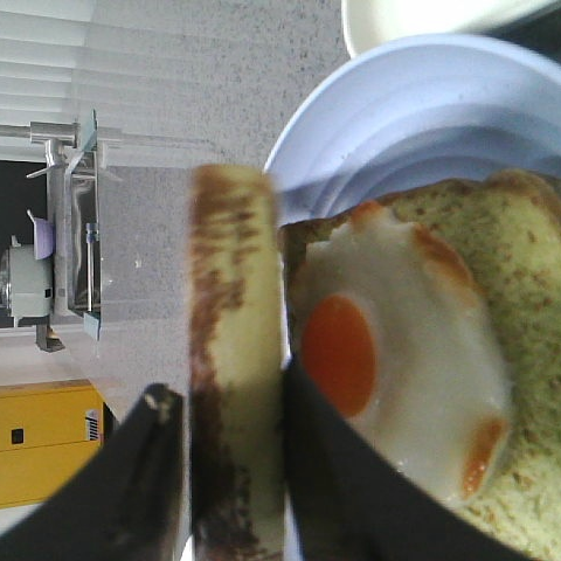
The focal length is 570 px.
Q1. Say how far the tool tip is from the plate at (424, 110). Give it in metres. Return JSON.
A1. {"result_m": 0.120}

